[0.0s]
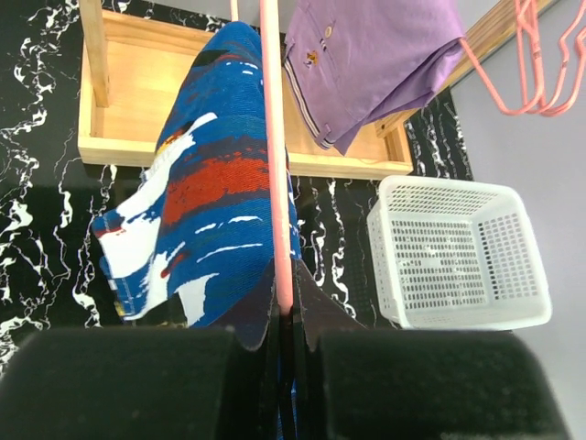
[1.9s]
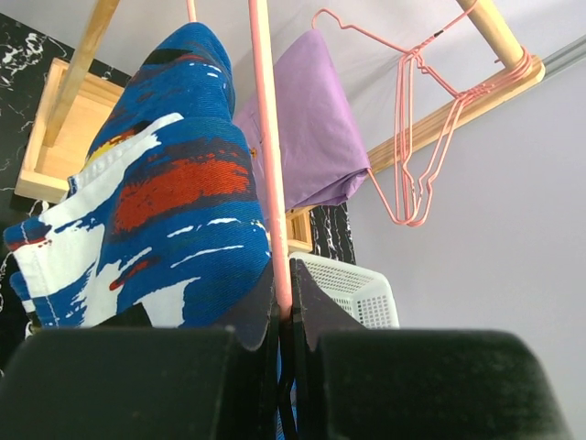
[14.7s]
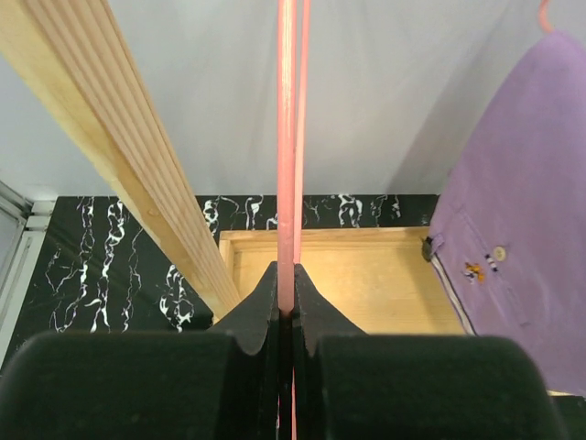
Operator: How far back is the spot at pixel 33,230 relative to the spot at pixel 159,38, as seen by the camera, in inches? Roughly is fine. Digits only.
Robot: 10
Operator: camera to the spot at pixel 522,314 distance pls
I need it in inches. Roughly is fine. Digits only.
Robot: 13
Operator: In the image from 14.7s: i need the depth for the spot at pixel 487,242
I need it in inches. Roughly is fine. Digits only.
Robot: 14
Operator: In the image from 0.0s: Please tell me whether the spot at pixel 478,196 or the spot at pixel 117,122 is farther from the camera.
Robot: spot at pixel 478,196
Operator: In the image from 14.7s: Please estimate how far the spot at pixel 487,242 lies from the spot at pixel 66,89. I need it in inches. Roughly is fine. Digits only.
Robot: 15
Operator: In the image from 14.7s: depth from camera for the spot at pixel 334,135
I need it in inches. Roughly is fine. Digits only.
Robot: 19
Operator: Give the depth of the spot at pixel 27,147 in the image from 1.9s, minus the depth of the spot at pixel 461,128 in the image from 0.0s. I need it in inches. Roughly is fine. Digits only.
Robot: -12
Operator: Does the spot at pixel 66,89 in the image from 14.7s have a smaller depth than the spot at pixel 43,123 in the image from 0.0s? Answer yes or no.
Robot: yes
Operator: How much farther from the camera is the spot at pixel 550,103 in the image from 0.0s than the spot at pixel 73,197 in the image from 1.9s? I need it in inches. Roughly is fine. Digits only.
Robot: 7
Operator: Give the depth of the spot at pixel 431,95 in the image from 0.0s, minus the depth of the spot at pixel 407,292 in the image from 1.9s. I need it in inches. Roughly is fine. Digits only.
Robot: -20
